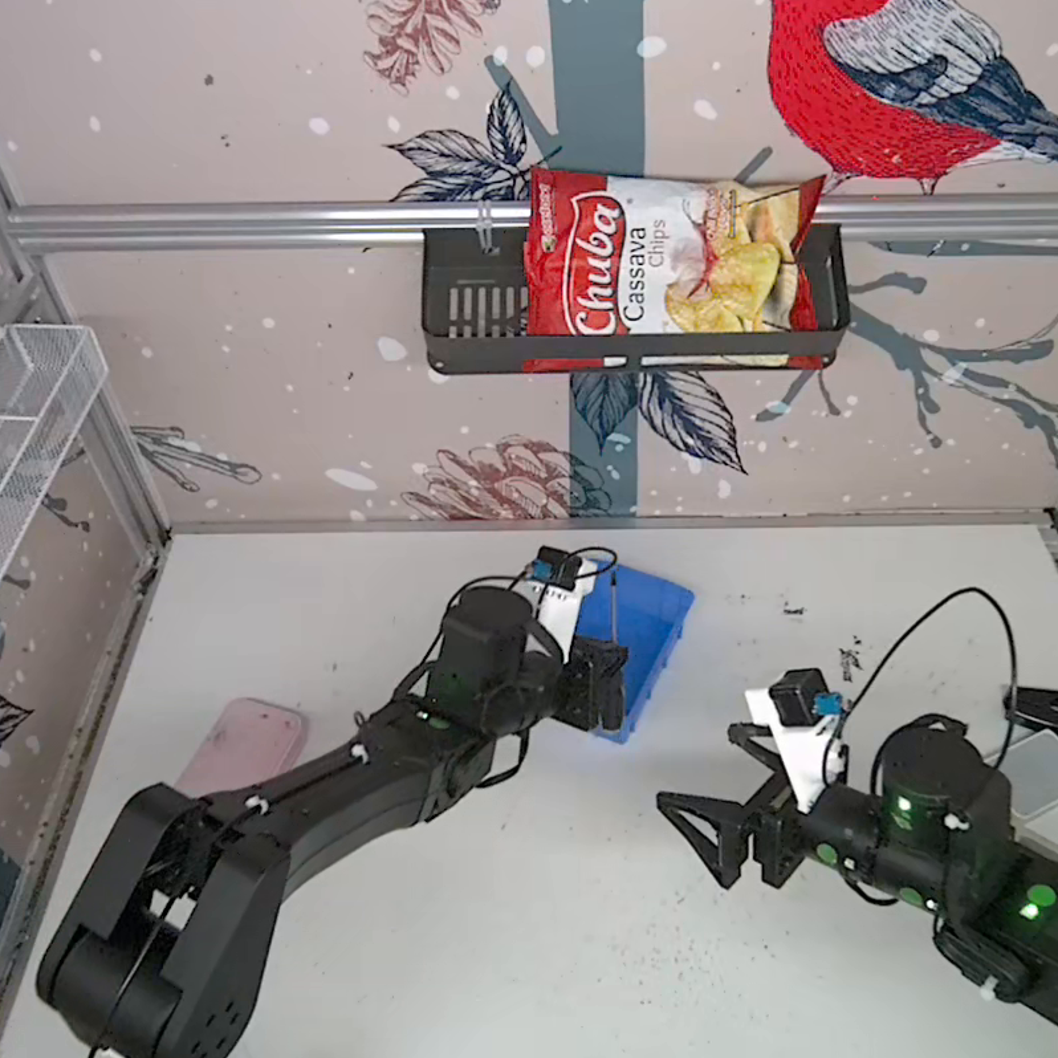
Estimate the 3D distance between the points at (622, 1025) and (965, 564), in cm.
71.5
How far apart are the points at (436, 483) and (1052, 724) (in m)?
0.76
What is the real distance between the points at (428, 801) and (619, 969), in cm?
33.3
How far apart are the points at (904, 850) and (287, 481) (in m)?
0.90
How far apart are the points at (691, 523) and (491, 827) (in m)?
0.51
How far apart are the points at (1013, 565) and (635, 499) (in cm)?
47.9
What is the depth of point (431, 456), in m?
1.21
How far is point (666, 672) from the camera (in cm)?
108.2
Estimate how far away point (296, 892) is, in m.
0.55
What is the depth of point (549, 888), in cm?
92.0
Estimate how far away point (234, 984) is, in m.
0.48
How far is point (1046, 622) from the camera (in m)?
1.14
